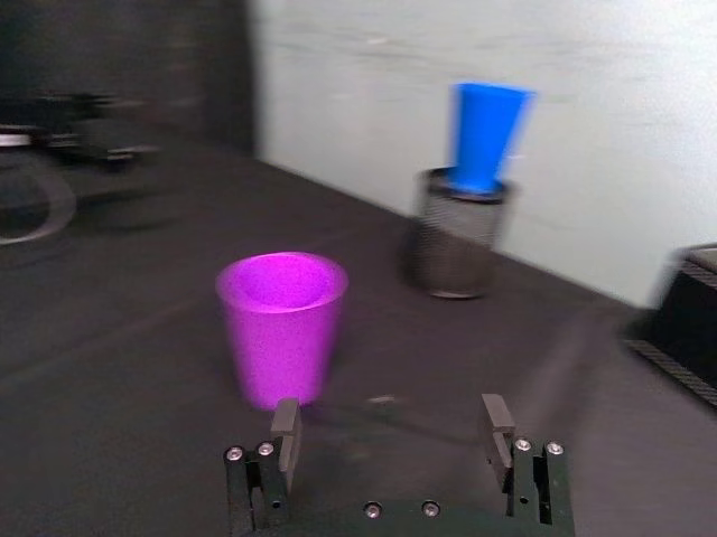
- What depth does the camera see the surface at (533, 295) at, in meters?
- 0.418 meters
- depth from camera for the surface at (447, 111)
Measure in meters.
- 0.770 meters
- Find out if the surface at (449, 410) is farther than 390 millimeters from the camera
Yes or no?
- no
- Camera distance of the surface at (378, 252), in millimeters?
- 472 millimeters
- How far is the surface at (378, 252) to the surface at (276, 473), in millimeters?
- 351 millimeters
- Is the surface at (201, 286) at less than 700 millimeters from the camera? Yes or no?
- yes
